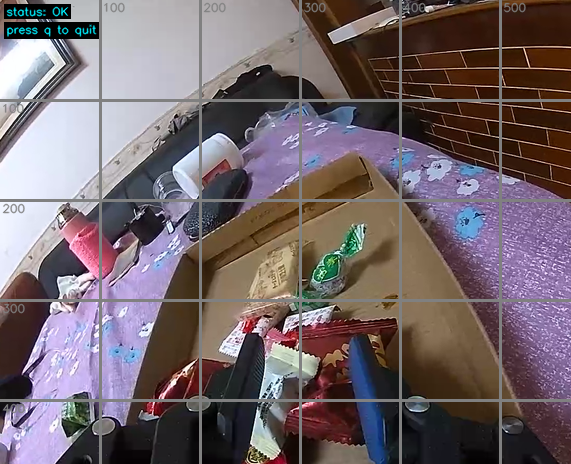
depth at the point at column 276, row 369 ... 15 centimetres
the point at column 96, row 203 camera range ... 164 centimetres
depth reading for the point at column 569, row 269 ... 11 centimetres
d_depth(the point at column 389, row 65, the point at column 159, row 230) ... 43 centimetres
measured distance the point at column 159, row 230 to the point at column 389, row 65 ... 97 centimetres
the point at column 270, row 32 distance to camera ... 157 centimetres
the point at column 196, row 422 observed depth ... 7 centimetres
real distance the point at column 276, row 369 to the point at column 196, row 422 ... 8 centimetres
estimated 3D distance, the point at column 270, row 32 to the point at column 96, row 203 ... 139 centimetres
